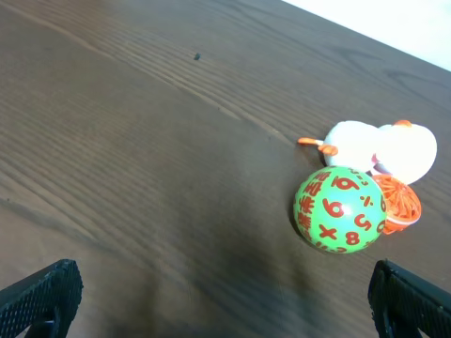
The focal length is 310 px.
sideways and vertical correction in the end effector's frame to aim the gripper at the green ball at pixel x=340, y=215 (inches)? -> 3.2 inches right and 1.8 inches down.
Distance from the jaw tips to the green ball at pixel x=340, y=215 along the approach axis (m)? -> 0.099 metres.
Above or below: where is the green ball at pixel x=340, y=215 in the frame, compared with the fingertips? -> Above.
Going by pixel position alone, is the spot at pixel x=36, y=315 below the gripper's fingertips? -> Yes.
